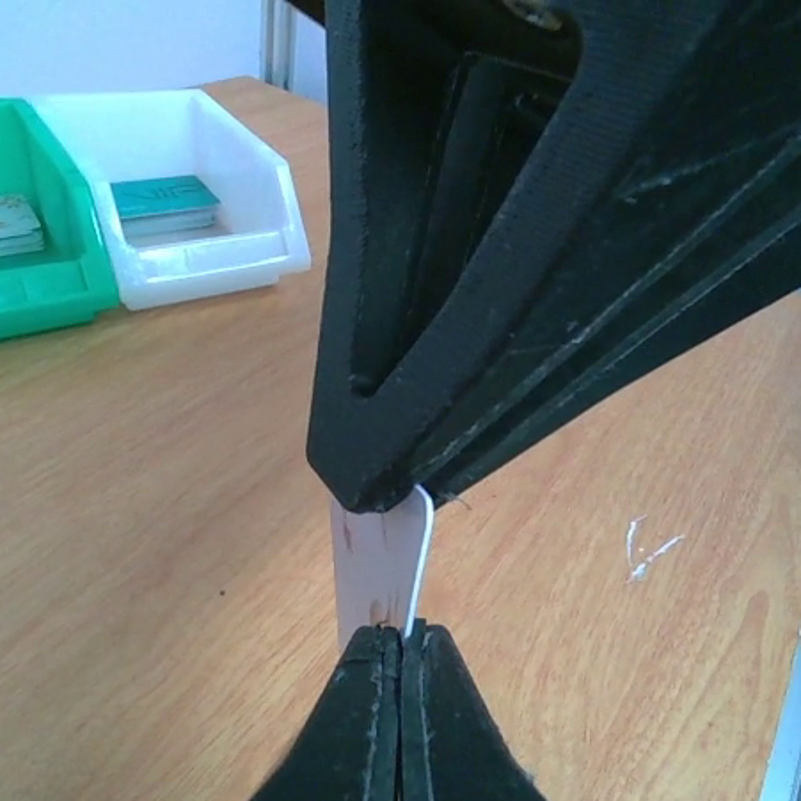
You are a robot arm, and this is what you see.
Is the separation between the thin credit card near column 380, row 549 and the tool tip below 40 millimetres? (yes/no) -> Yes
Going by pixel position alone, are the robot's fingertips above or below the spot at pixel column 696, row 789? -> Above
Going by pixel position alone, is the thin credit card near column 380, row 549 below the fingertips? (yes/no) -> No
